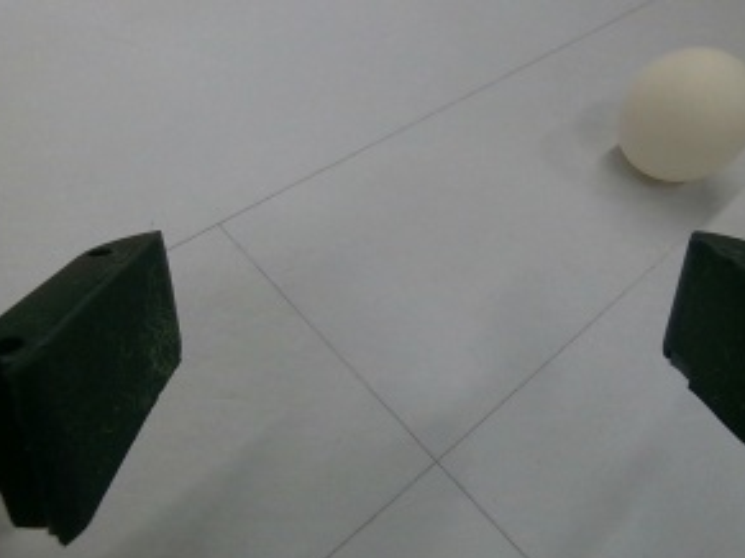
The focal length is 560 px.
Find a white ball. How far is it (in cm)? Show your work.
Location: (692, 106)
Edges: (643, 70), (730, 157)
Apparent size = √((730 - 643)² + (157 - 70)²) = 123 px
Physical size ≈ 3.7 cm
Depth = focal length × physical size / apparent size = 560 × 3.7 / 123 = 16.8 cm
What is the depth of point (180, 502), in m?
0.116
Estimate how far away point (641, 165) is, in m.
0.176
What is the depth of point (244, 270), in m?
0.152
